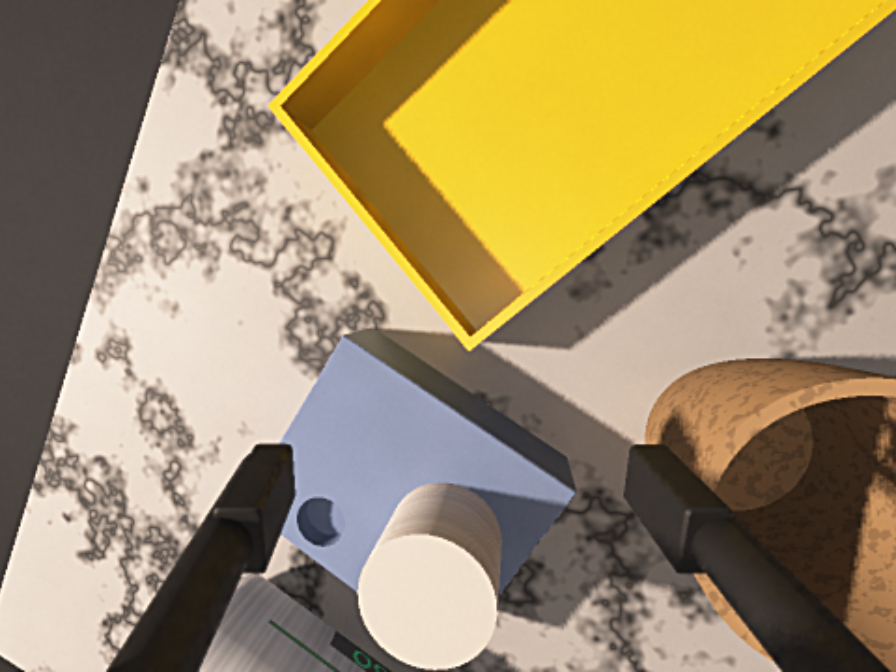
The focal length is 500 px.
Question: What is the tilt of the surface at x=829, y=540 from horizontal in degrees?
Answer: about 83 degrees

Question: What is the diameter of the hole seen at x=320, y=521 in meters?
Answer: about 0.019 m

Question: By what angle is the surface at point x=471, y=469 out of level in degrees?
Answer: about 0 degrees

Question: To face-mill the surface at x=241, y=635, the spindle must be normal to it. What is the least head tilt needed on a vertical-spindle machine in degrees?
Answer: about 70 degrees

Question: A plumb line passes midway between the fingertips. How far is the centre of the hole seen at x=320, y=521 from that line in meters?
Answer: about 0.079 m

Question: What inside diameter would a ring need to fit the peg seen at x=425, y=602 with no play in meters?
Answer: about 0.040 m

